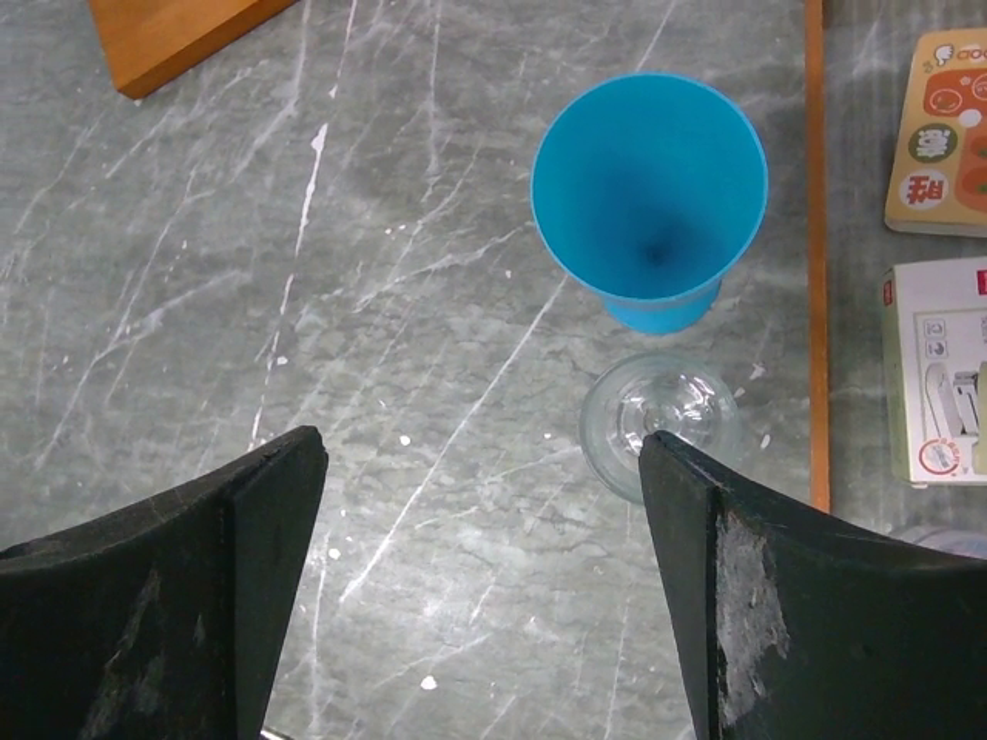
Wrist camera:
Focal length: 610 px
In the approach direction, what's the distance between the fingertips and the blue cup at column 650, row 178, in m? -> about 0.165 m
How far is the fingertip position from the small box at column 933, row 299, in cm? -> about 26.8 cm
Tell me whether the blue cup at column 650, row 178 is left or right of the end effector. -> right
